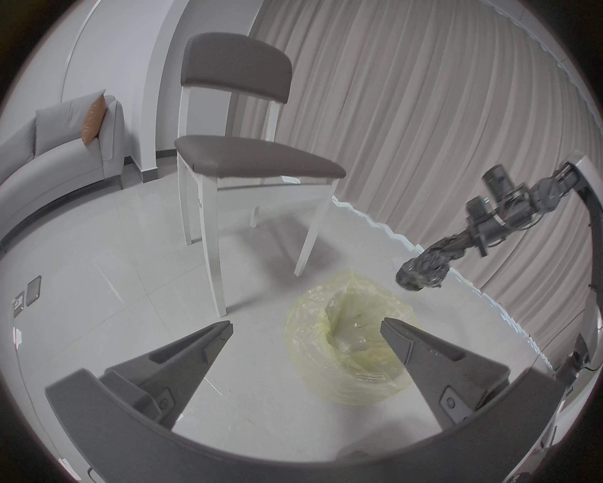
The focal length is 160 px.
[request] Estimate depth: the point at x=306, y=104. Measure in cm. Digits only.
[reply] 125.2
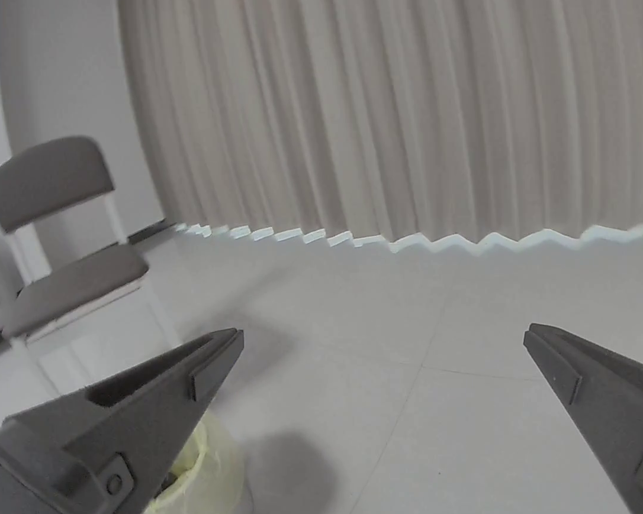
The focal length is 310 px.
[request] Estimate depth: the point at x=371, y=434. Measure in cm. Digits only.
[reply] 66.9
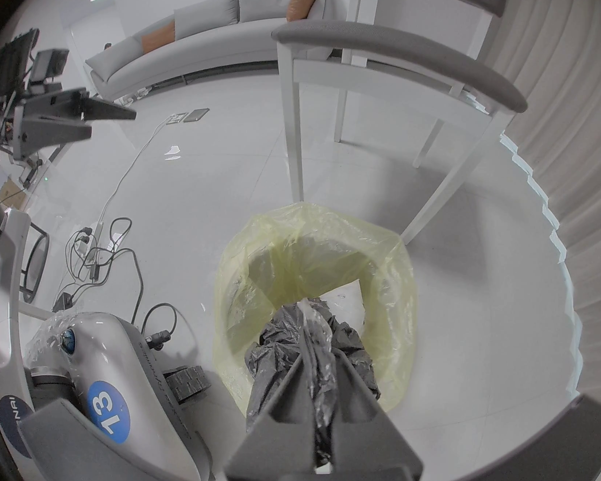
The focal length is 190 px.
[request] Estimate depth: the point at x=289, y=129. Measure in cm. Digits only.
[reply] 35.8
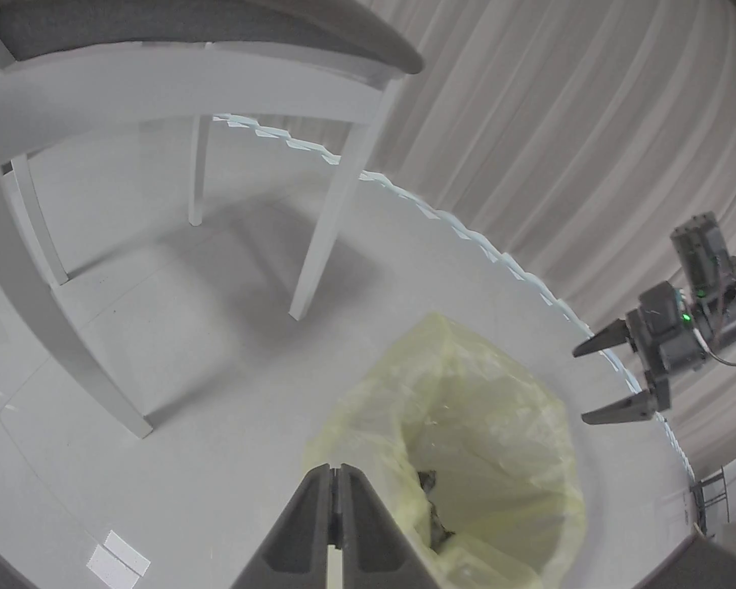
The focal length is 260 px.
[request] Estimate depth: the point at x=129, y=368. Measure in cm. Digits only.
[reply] 28.9
